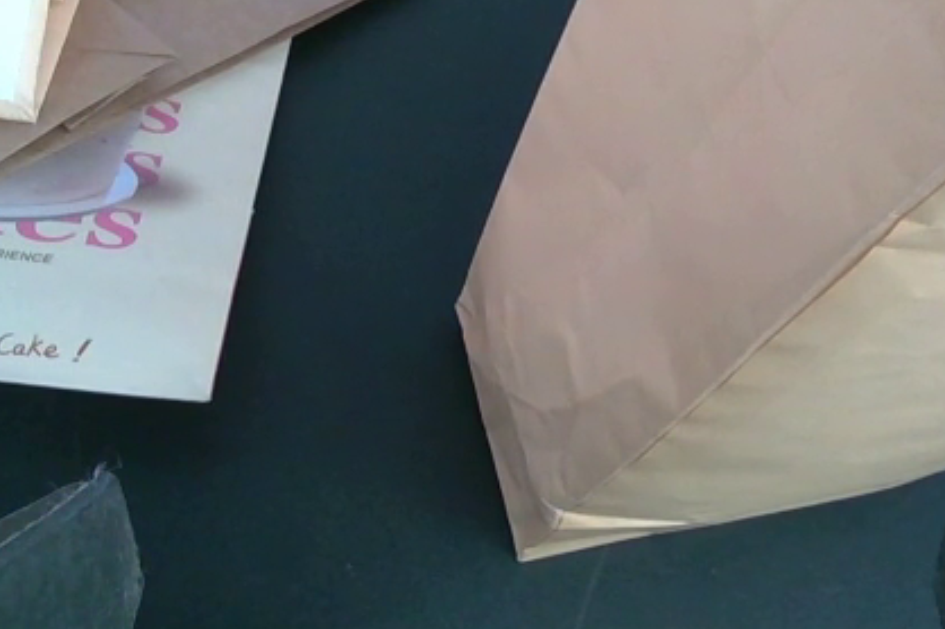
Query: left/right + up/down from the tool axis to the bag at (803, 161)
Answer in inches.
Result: 2 to the right, 0 up
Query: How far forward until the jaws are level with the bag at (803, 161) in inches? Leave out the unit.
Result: 3
